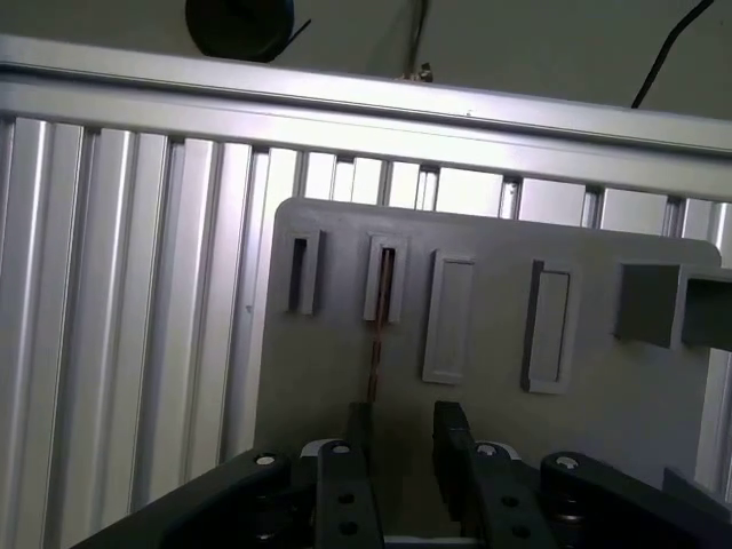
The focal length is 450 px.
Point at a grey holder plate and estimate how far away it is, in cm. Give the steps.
Location: (504, 308)
Edges: (263, 357), (702, 403)
Apparent size = √((702 - 263)² + (403 - 357)²) = 441 px
Actual size ≈ 20.4 cm
Depth = focal length × actual size / apparent size = 450 × 20.4 / 441 = 20.8 cm
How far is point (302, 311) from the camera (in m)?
0.192
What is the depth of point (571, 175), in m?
0.211
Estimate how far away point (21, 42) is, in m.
0.207
